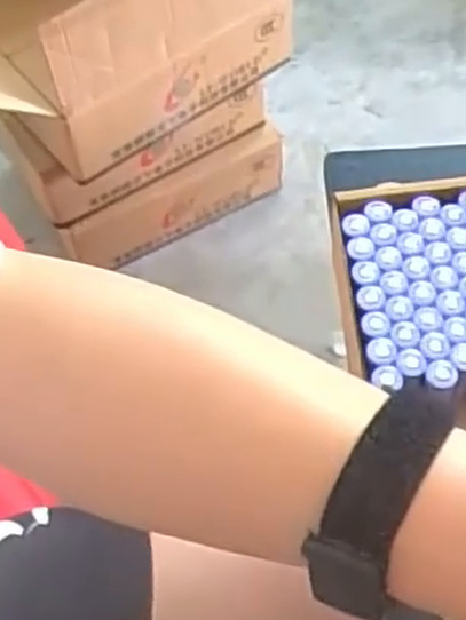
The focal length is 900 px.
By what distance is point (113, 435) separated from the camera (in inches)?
11.31

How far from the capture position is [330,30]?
59.02 inches

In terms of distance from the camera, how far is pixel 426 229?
0.45 m

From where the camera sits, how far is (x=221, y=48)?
1.05m

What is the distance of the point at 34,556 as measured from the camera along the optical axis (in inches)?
20.93

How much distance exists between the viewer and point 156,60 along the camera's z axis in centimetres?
98.5

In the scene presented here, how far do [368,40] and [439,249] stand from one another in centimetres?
112.2

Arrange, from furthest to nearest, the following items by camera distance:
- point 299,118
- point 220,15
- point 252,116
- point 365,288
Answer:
1. point 299,118
2. point 252,116
3. point 220,15
4. point 365,288

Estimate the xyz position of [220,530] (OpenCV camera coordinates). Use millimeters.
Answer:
(-4, 70, 298)

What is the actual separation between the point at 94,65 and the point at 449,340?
2.081 ft

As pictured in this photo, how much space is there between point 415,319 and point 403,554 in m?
0.18

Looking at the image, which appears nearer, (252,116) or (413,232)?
(413,232)

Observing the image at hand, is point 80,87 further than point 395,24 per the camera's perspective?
No

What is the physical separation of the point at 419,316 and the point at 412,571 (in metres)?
0.18

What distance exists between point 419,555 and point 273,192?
1104 mm

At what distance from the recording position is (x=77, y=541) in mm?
542

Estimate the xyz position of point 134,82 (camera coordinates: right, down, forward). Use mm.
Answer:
(-110, -254, 988)

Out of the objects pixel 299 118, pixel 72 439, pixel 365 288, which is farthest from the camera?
pixel 299 118

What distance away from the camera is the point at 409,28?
1469 millimetres

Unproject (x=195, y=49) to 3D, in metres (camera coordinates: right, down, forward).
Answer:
(-0.044, -0.302, 1.017)

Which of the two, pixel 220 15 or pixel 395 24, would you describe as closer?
pixel 220 15

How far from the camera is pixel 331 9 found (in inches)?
59.93

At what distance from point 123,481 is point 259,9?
85.0cm
